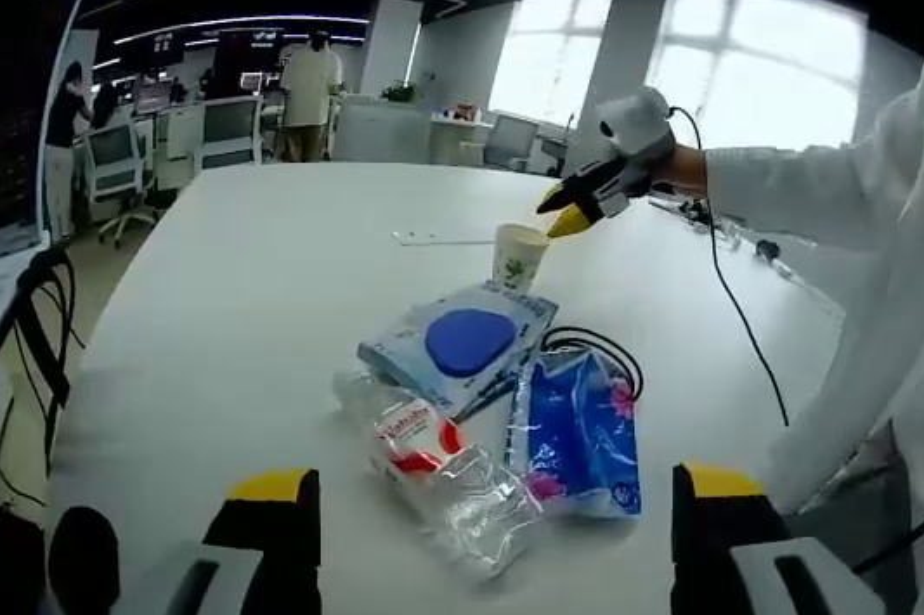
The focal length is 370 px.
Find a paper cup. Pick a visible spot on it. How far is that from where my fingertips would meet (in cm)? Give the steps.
Where the fingertips would meet: at (490, 452), depth ≈ 12.4 cm
Paper cup: at (522, 245), depth ≈ 43.7 cm
Forward = object depth - fingertip depth = 43.7 - 12.4 = 31.3 cm
Right of the fingertips ≈ 3.3 cm
Down from the fingertips ≈ -13.1 cm
Total distance = √(forward² + right² + down²) = √(31.3² + 3.3² + (-13.1)²) = 34.1 cm
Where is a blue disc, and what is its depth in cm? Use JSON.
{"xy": [463, 340], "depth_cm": 35.6}
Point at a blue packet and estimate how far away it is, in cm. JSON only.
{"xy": [572, 420], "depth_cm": 26.2}
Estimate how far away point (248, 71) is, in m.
2.056
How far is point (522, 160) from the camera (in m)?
2.908
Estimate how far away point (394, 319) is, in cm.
38.4
